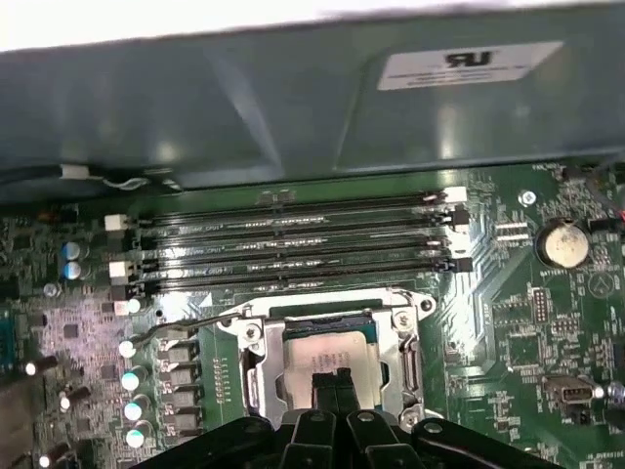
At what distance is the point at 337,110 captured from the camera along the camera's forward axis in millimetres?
94

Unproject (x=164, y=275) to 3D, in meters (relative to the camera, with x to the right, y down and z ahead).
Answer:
(-0.068, 0.017, 0.181)

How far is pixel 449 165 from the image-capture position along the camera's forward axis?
175mm

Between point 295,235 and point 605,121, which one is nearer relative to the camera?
point 605,121

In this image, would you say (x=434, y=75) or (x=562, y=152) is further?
(x=562, y=152)

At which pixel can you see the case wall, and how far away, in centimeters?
[294,98], 8.4 centimeters

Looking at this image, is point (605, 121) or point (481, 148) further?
point (481, 148)

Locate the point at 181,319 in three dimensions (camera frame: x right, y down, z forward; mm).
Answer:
(-61, 38, 183)

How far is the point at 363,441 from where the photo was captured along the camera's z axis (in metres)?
0.097

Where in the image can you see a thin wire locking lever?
(187, 325)

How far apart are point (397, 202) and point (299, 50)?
0.124 meters

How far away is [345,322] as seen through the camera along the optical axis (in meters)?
0.179

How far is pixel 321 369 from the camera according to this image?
0.174 m

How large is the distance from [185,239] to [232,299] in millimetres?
36

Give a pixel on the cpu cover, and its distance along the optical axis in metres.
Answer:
[266,366], 0.173 metres

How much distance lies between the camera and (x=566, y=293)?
183 millimetres

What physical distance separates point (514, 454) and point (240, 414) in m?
0.125

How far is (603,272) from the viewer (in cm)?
18.3

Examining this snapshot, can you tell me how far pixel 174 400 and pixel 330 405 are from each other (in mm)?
87

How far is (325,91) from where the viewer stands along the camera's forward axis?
0.081 metres
